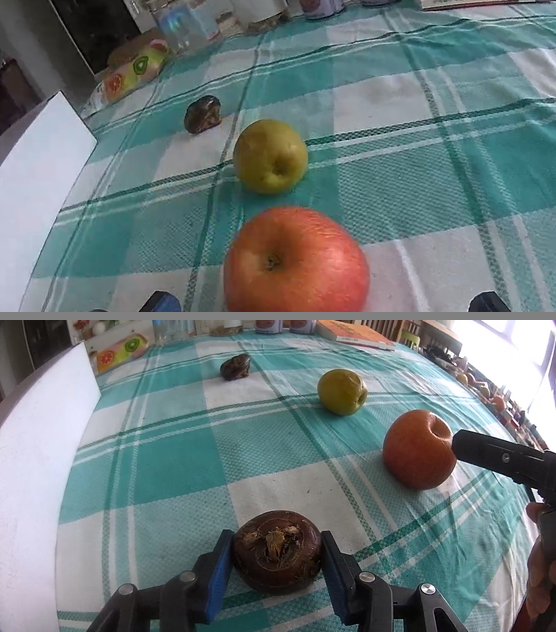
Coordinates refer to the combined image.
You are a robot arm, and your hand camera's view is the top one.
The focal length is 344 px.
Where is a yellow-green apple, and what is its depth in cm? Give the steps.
Position in the image: (270, 156)
Edges: (232, 156), (308, 156)
Apparent span = 308 - 232 = 76 px
Real span ≈ 4.9 cm
Distance = focal length * real span / apparent span = 344 * 4.9 / 76 = 22.2 cm
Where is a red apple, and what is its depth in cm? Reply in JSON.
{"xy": [296, 278], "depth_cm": 12.6}
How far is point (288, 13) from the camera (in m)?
0.487
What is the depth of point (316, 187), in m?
0.229
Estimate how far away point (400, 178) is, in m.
0.213
